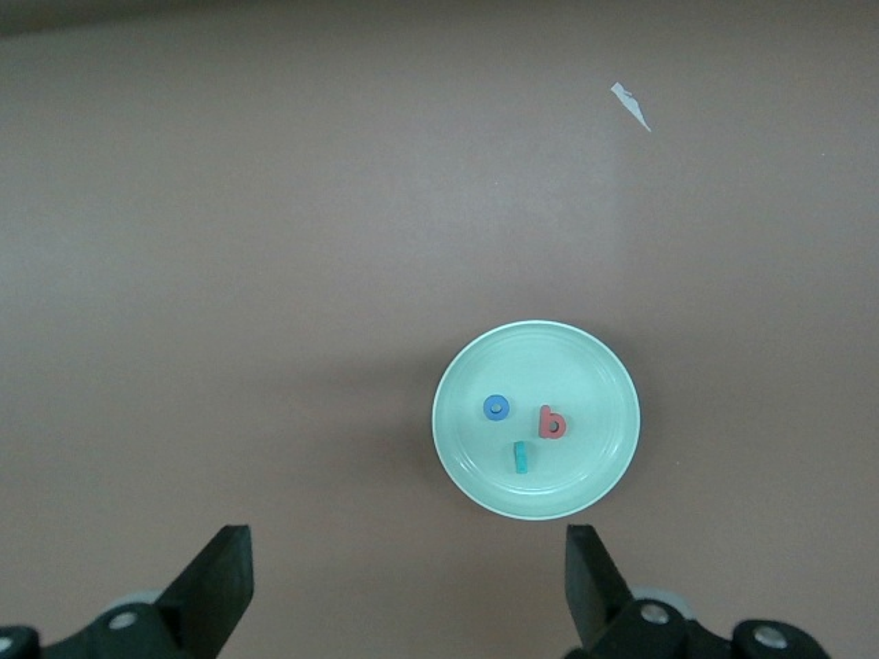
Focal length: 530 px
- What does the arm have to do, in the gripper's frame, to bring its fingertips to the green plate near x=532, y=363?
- right 3.8 inches; up 0.2 inches; forward 14.0 inches
